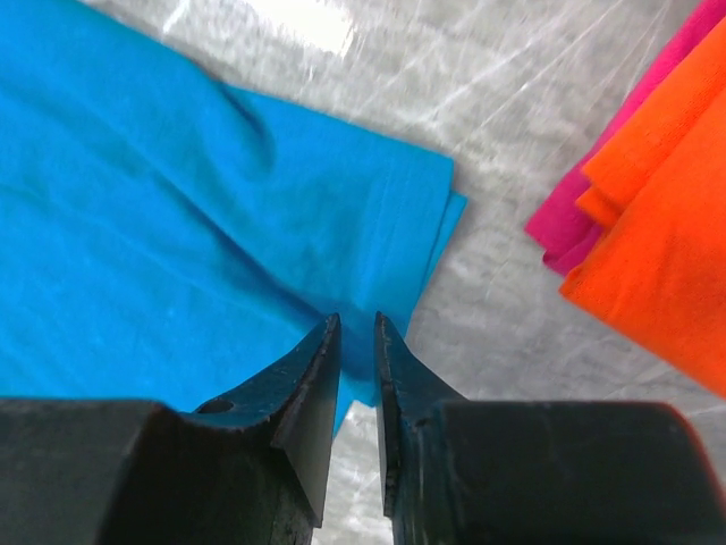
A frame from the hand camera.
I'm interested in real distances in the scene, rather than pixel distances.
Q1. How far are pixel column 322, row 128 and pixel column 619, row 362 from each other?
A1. I get 5.5 inches.

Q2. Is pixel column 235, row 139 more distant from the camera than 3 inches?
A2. Yes

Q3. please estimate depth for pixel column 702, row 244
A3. Around 4.5 inches.

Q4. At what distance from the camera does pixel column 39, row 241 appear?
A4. Estimated at 7.2 inches.

